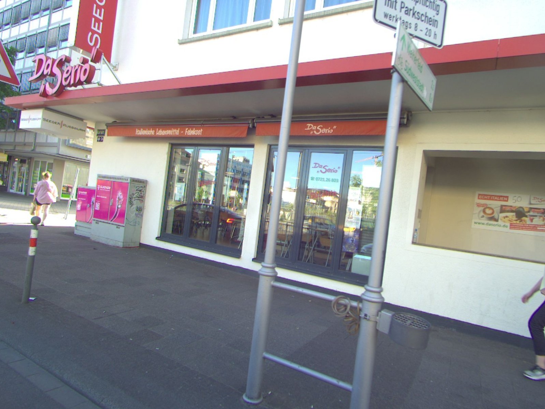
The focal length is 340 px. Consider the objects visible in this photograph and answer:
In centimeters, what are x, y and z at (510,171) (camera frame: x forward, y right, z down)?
(649, 470, -62)

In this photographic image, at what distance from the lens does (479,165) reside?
676 cm

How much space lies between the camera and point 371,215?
234 inches

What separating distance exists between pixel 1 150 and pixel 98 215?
944 inches

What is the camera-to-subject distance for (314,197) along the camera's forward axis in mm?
6549

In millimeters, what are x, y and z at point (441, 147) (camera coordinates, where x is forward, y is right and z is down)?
(5335, 2717, -881)

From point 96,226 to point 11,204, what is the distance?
45.2 ft

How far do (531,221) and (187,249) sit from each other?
7246mm

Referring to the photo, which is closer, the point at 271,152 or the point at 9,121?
the point at 271,152

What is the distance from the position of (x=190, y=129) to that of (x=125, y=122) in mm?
2688

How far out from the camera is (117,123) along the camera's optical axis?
928 centimetres

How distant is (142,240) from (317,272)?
199 inches

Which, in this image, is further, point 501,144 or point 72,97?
point 72,97

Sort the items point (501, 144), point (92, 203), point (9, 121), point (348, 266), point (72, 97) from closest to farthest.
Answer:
1. point (501, 144)
2. point (348, 266)
3. point (72, 97)
4. point (92, 203)
5. point (9, 121)

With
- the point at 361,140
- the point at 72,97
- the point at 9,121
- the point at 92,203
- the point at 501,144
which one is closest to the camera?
the point at 501,144

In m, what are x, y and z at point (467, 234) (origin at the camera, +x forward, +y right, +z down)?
(6.77, 4.02, 0.59)

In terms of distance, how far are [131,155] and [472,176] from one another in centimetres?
848

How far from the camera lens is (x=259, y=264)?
6.97 metres

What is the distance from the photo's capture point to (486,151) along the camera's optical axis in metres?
5.01

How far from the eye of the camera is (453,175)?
699 centimetres

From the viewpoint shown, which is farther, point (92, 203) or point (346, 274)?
point (92, 203)

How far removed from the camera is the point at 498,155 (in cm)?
516

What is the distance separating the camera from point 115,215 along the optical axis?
8735 mm
